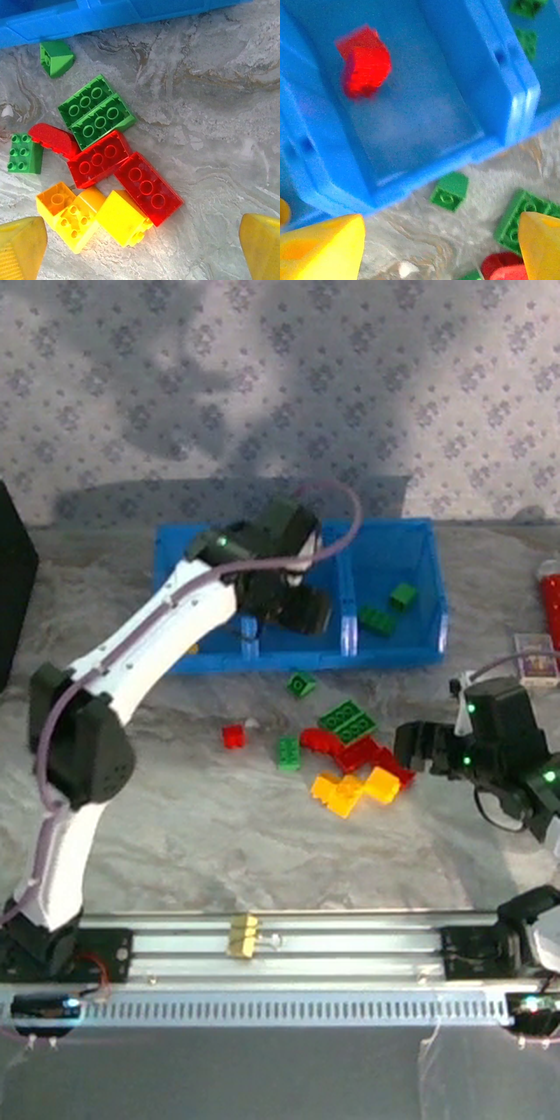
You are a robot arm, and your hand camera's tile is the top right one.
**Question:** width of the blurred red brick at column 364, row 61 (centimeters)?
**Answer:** Looks like 4.7 cm.

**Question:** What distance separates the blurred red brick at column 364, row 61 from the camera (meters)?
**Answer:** Close to 0.218 m.

